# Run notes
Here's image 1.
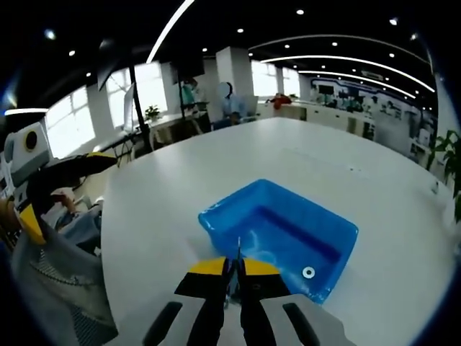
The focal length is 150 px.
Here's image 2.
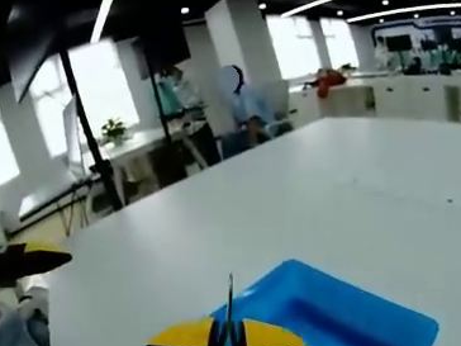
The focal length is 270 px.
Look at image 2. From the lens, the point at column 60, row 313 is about 0.318 m away.
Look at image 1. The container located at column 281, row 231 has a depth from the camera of 0.209 m.
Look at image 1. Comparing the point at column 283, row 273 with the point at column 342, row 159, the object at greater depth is the point at column 342, row 159.
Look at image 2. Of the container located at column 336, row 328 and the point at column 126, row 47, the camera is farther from the point at column 126, row 47.
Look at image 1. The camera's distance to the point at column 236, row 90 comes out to 3.240 m.
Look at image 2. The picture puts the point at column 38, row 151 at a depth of 3.420 m.
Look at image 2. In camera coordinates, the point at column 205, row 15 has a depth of 3.843 m.
